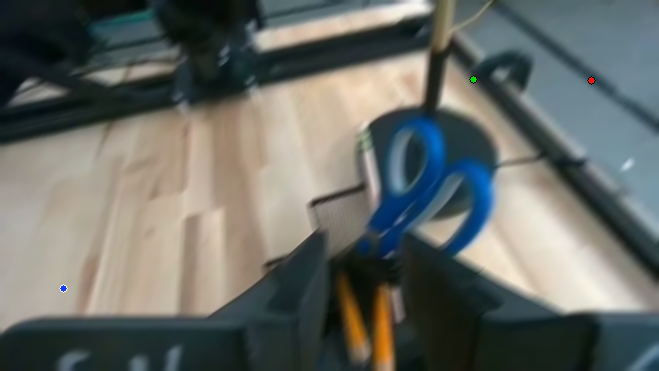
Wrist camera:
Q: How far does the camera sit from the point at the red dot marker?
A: 1.746 meters
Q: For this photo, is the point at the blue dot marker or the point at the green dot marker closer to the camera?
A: the point at the blue dot marker
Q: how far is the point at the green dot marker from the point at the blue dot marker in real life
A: 0.545 meters
